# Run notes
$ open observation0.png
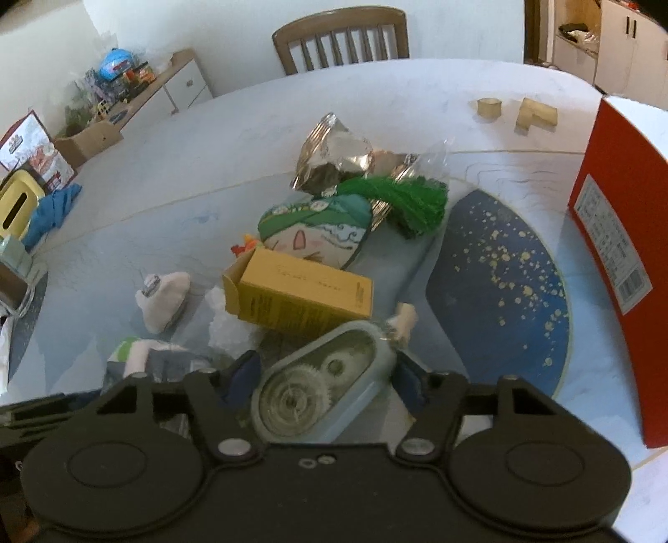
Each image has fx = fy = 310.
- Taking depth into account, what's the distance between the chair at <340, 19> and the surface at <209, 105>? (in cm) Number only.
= 66.5
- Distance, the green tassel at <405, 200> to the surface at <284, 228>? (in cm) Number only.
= 7.9
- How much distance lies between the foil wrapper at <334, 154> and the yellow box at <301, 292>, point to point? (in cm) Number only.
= 12.1
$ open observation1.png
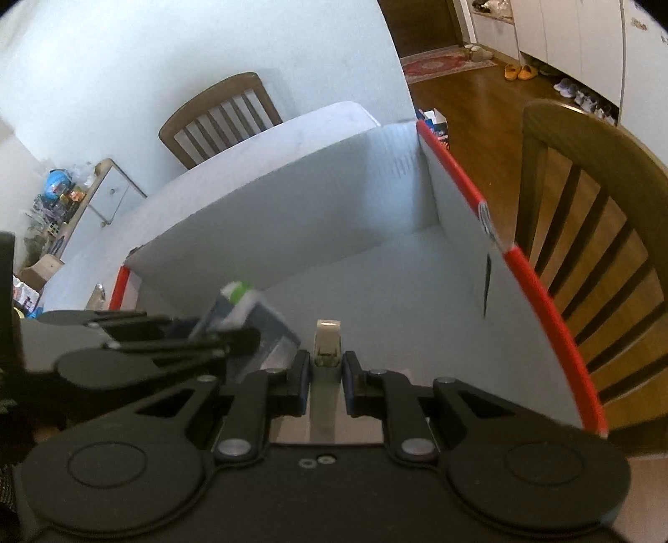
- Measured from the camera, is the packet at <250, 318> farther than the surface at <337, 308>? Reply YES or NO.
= NO
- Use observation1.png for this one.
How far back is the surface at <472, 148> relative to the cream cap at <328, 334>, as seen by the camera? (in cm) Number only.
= 122.6
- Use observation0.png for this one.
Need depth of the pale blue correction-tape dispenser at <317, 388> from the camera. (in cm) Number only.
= 13.2
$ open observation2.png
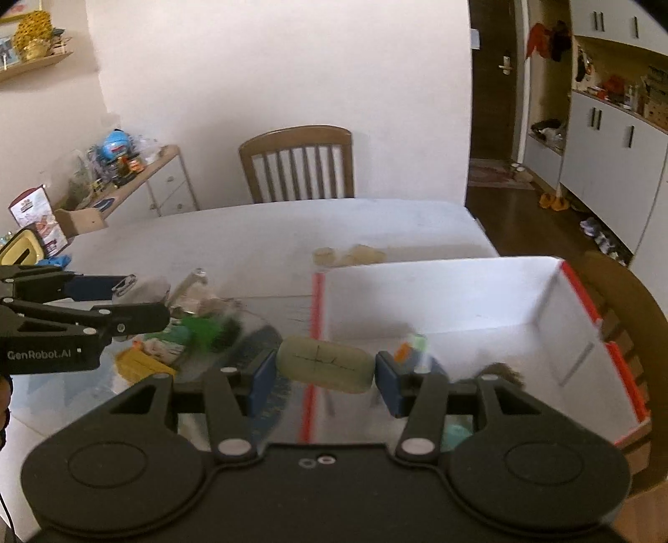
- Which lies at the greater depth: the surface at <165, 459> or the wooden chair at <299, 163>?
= wooden chair at <299, 163>
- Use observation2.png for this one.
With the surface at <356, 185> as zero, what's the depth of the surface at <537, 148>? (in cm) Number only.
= 77.1
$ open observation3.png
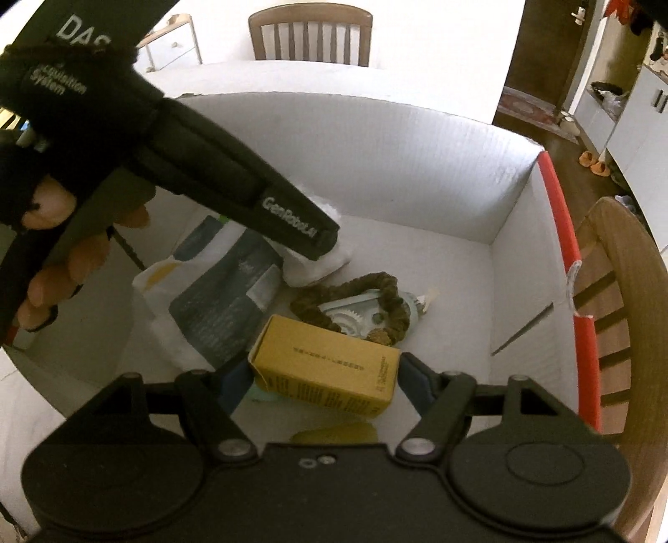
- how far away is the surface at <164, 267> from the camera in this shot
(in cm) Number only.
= 15.4
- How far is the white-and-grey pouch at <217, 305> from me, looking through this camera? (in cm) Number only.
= 17.6
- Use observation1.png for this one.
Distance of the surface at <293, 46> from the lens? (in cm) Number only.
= 88.9
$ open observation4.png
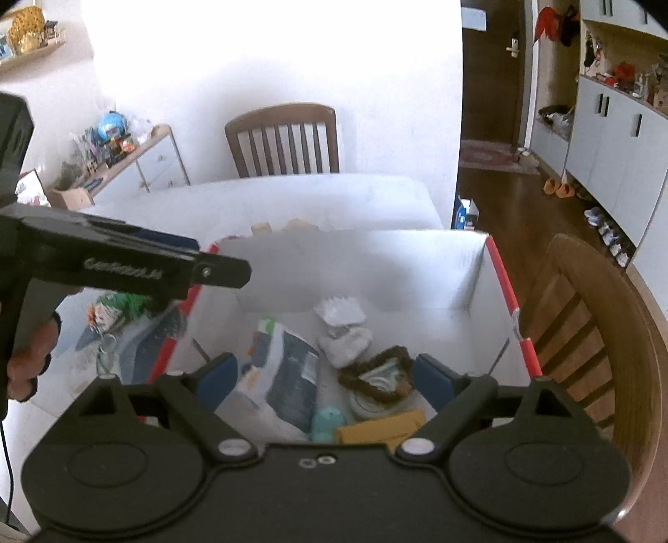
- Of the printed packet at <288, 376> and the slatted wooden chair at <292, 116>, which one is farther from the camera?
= slatted wooden chair
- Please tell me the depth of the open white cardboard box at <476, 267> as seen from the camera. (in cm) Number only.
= 29.4
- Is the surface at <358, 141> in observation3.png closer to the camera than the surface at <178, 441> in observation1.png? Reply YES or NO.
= NO
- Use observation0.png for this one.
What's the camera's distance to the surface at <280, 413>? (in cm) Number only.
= 12.9
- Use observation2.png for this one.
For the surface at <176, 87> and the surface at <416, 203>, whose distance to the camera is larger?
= surface at <176, 87>
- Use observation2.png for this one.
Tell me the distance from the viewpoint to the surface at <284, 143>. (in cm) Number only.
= 112.8
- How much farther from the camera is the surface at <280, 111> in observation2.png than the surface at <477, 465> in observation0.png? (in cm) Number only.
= 106.3
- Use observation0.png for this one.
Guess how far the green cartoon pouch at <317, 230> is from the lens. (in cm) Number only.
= 19.0
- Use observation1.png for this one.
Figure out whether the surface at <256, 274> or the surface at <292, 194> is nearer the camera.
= surface at <292, 194>
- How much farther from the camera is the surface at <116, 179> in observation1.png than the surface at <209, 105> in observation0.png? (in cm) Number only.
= 61.9
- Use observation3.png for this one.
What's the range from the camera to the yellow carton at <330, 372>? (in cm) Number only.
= 12.5
